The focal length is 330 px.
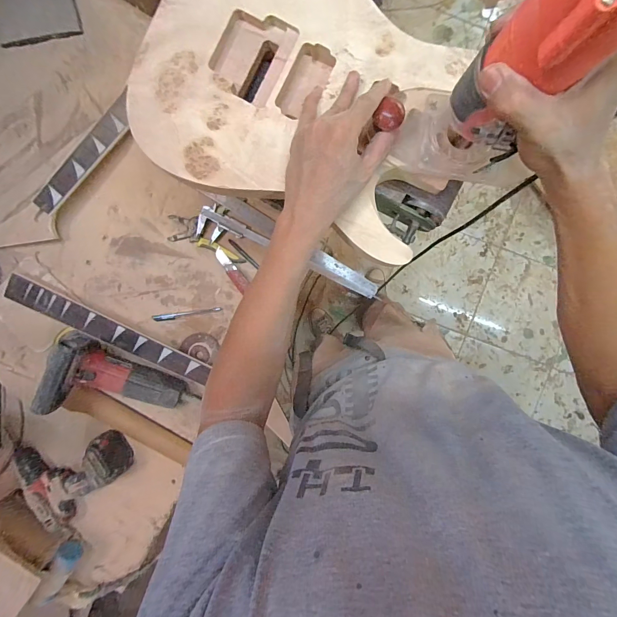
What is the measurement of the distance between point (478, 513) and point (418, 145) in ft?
1.12

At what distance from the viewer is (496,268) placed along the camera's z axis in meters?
1.35

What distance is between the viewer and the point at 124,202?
2.211ft

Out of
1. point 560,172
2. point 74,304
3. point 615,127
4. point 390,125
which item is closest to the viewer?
point 560,172

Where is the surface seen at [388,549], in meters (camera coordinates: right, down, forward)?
(0.049, 0.147, 0.199)

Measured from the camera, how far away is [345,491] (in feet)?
0.83

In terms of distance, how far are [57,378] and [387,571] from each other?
57.2cm

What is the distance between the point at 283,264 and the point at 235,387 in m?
0.14

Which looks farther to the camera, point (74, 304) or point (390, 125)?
point (74, 304)

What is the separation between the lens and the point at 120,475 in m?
0.67

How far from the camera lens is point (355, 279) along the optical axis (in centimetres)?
68.4

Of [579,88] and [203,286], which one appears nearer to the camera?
[579,88]

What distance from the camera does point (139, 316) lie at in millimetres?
682

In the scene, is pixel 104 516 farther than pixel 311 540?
Yes

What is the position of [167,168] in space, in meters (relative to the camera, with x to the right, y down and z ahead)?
(-0.159, -0.159, 0.369)

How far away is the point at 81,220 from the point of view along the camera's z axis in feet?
2.20

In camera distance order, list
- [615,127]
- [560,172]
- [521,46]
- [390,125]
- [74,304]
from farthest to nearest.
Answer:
1. [615,127]
2. [74,304]
3. [390,125]
4. [560,172]
5. [521,46]

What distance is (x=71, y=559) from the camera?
0.68 metres

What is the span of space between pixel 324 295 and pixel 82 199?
0.88 metres

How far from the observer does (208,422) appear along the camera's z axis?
34.3cm

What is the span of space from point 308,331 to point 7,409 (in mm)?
934

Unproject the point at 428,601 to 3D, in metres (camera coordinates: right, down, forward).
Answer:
(0.062, 0.151, 0.168)

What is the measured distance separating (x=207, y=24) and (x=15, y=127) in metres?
0.58
